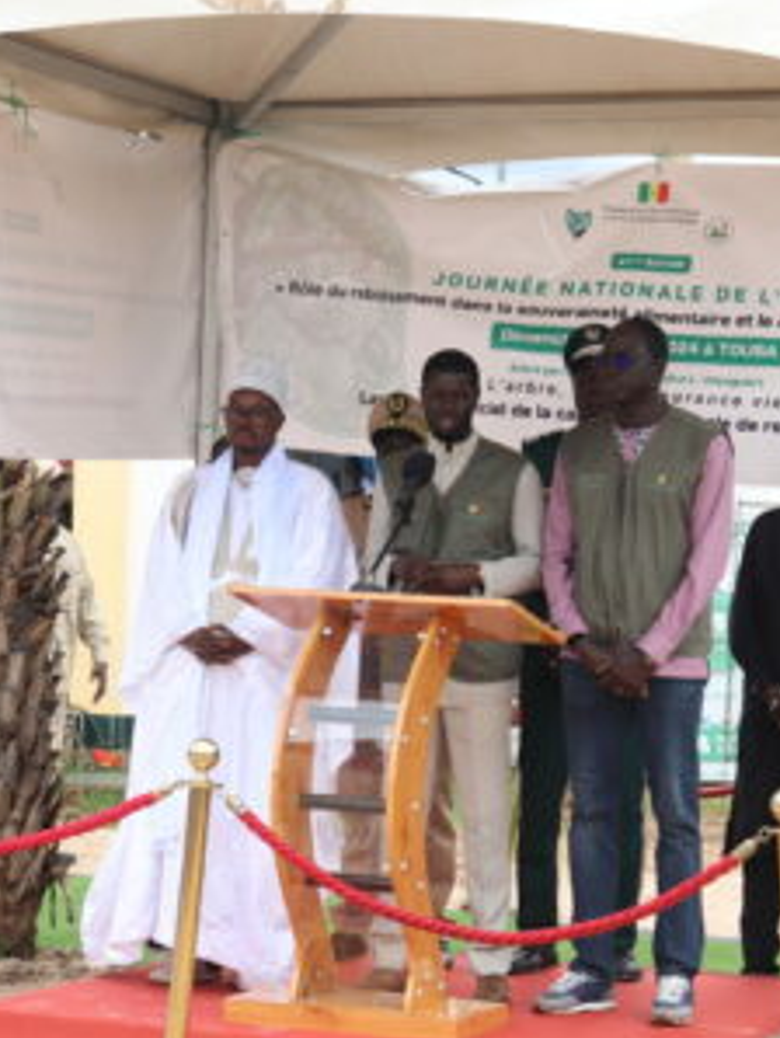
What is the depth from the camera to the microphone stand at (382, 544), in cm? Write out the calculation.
Opposite edges: (390, 501), (370, 590)
True size across the view ≈ 27.4 cm
Size in pixels = √((390 - 370)² + (590 - 501)²) = 91 px
Focal length ≈ 2780 px
Depth = focal length · true size / size in pixels = 2780 · 27.4 / 91 = 837.1 cm
